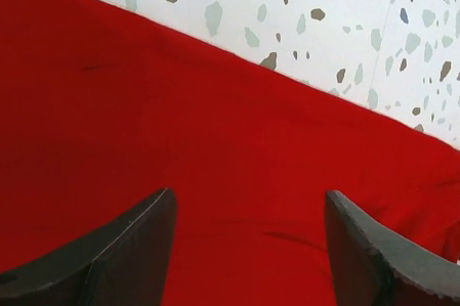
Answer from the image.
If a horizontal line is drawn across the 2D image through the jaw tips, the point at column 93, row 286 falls below it.
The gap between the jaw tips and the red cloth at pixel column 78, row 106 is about 4 in.
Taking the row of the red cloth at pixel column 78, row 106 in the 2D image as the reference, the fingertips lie below it.
